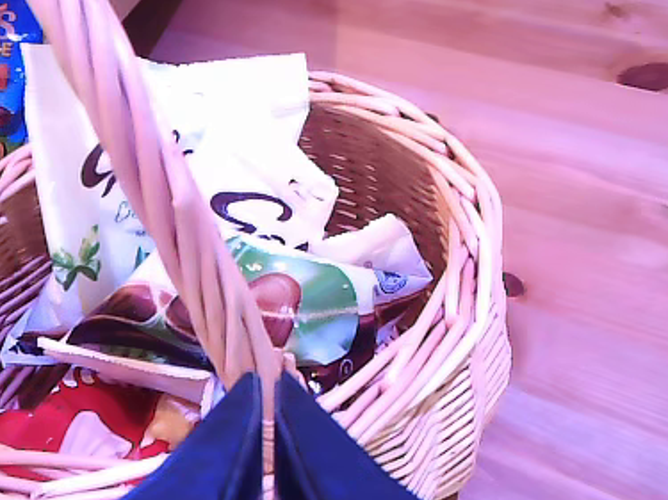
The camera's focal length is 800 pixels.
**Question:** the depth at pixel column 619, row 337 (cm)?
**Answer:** The depth is 38.0cm.

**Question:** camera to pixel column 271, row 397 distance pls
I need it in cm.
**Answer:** Roughly 12.2cm from the viewpoint.

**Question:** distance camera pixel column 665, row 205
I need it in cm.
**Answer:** Pixel column 665, row 205 sits about 43.4cm away.

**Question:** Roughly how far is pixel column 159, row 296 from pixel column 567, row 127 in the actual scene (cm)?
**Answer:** About 29.3cm.

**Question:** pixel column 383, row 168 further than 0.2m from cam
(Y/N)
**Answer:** Y.

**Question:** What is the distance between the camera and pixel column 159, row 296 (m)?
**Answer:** About 0.277m from the camera.

